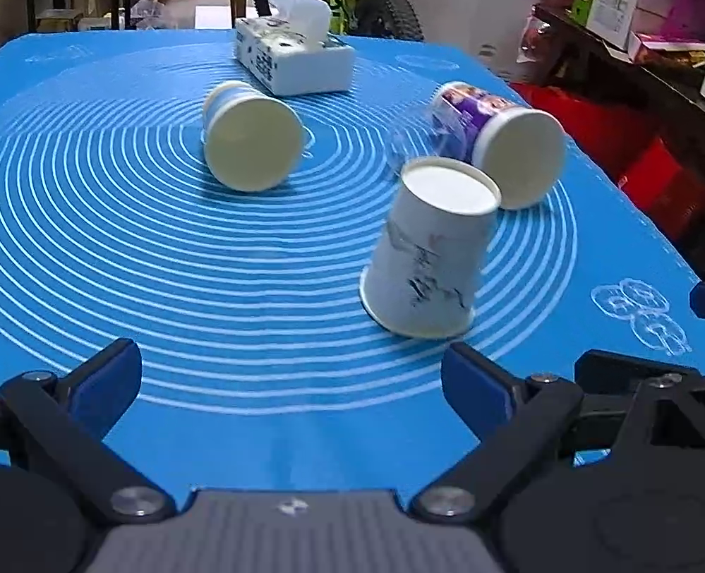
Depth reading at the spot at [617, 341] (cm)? 29.4 cm
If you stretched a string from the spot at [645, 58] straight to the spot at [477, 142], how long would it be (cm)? 76.4 cm
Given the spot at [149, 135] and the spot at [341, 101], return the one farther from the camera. The spot at [341, 101]
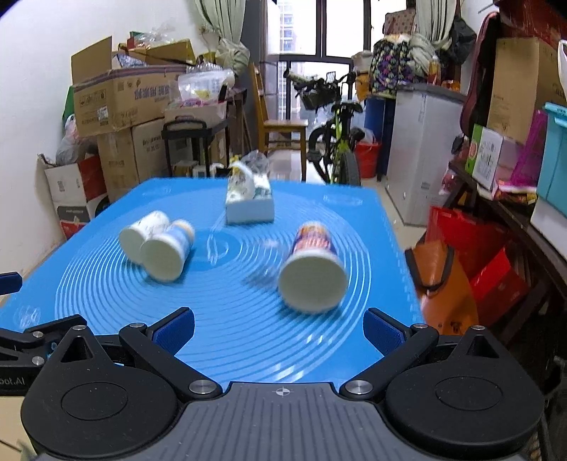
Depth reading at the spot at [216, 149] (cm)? 148.1 cm
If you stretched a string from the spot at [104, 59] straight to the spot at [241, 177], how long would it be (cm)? 68.5 cm
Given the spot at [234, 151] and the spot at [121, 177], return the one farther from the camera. The spot at [234, 151]
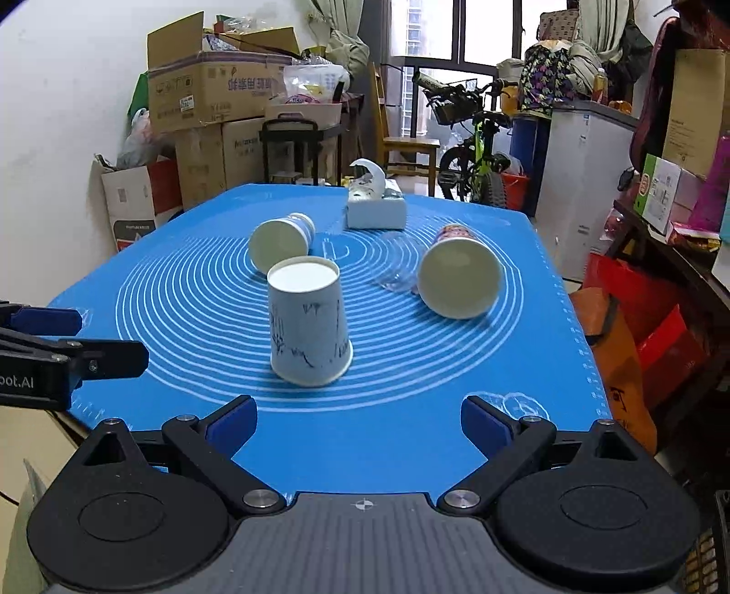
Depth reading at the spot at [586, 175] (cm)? 104.7 cm
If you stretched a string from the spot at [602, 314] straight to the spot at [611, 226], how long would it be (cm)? 66.9 cm
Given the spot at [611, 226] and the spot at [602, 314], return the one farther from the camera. The spot at [611, 226]
